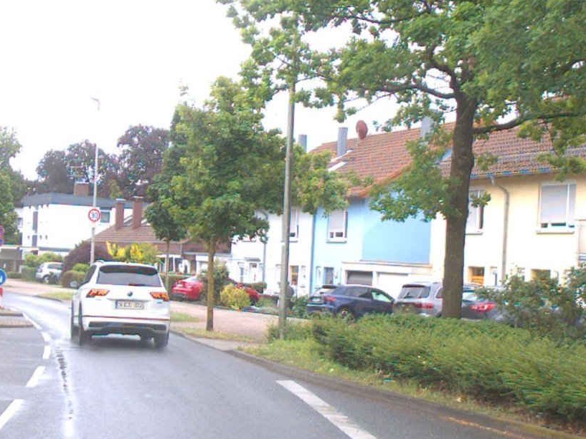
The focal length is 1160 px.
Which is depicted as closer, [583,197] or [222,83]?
[222,83]

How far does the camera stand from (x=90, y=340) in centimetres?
2218

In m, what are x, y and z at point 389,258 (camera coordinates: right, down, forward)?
(4.12, 1.61, 49.63)

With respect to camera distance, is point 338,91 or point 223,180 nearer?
point 338,91

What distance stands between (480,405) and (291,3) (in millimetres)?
8308

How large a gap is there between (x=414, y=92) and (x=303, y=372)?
8309 mm

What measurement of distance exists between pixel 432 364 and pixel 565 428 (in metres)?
3.11

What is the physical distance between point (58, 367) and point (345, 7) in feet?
23.7

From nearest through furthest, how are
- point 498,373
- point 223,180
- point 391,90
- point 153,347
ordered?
point 498,373
point 391,90
point 153,347
point 223,180

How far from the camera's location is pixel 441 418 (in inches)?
485

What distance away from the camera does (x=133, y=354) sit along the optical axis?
2037 centimetres

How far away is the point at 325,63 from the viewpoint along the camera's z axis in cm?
2137

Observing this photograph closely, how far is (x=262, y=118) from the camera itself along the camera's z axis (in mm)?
31957

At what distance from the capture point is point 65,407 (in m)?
12.9

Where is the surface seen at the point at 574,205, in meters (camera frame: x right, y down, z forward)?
(8.81, -0.41, 36.66)

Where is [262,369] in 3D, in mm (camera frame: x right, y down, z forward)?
(-482, 2235, 17985)

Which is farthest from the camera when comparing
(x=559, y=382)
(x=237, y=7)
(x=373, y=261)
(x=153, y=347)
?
(x=373, y=261)

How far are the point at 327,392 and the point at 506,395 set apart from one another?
9.19 ft

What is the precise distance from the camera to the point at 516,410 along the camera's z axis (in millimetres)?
12083

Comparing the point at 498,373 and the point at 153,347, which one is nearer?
the point at 498,373

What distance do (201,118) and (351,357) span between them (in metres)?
14.7

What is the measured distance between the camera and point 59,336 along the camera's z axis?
25204 millimetres

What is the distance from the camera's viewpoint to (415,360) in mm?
14349
